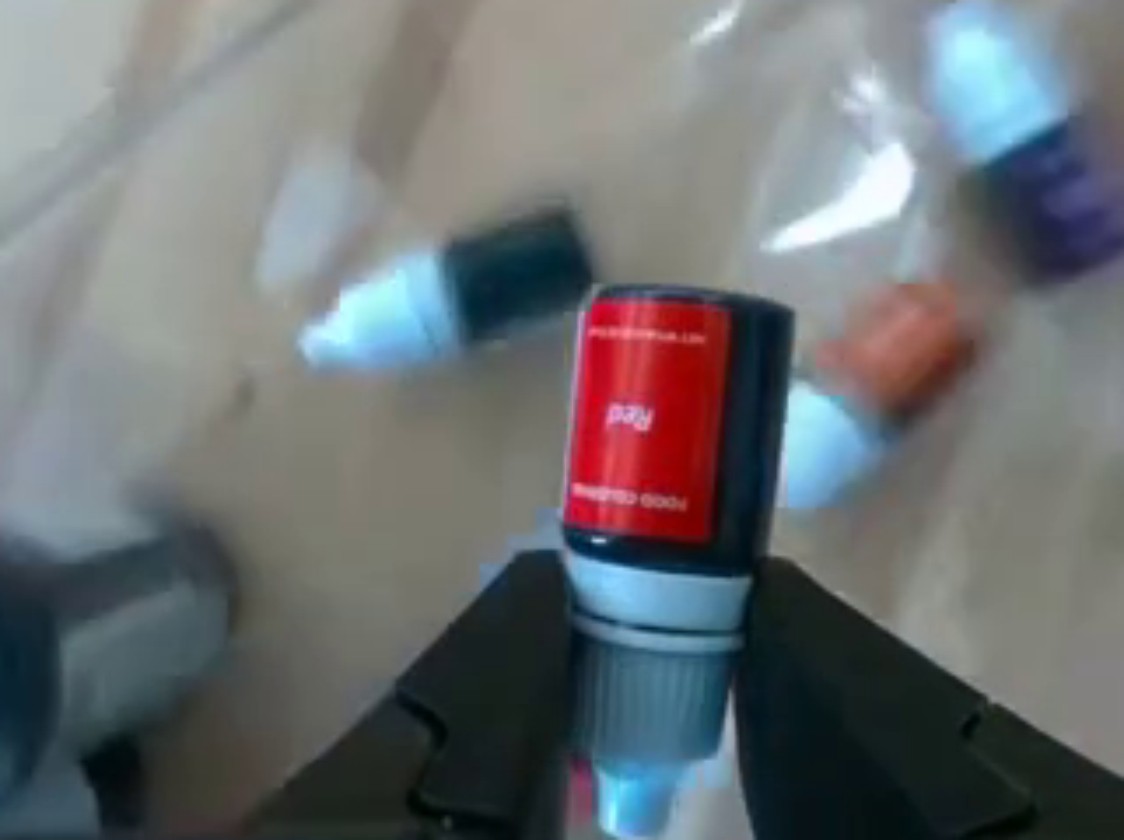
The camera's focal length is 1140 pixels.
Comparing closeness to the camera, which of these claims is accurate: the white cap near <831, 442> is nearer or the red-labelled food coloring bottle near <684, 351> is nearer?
the red-labelled food coloring bottle is nearer
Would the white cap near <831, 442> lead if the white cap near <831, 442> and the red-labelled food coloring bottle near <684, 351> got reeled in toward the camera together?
no
